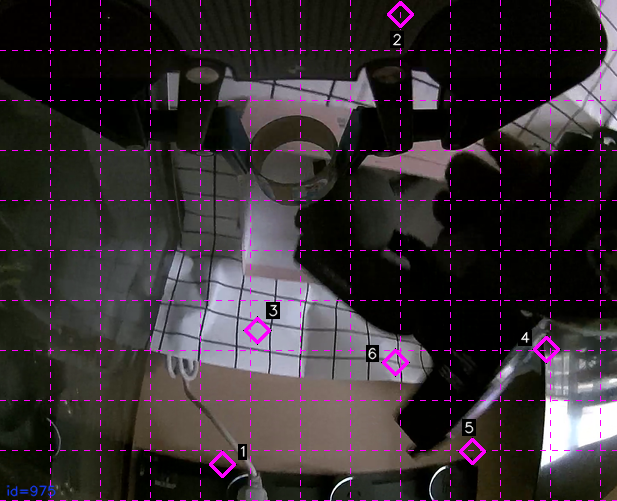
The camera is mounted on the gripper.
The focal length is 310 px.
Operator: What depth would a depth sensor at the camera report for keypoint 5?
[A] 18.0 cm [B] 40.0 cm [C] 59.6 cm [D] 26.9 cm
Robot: B
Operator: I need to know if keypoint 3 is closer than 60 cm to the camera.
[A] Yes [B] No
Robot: A
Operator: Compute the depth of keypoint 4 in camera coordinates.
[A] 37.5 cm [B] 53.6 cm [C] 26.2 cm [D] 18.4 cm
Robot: A
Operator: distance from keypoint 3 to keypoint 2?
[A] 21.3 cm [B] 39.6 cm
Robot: B
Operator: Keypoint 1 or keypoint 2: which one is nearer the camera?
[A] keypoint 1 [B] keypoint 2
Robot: B
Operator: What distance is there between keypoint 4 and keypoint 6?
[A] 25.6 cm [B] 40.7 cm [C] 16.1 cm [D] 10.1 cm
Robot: A
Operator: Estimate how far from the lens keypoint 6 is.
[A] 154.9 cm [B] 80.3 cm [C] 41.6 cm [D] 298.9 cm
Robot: C
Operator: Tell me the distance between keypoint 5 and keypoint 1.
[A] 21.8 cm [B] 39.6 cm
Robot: B
